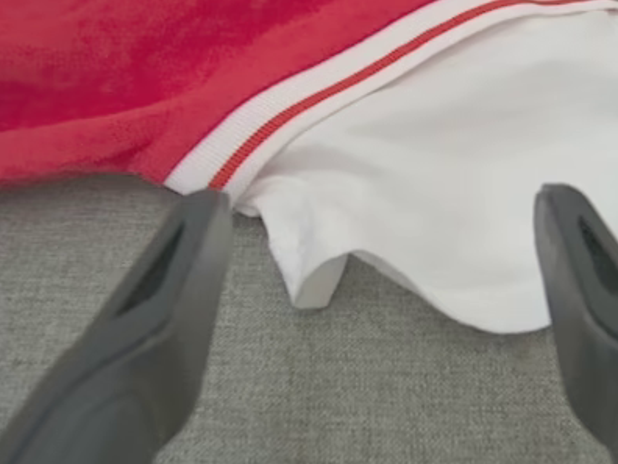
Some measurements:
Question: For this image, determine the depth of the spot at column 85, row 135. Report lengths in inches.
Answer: 8.0

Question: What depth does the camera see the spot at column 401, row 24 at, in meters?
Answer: 0.210

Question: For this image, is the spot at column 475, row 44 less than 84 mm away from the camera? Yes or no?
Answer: No.

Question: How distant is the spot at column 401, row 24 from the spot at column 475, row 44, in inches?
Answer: 0.8

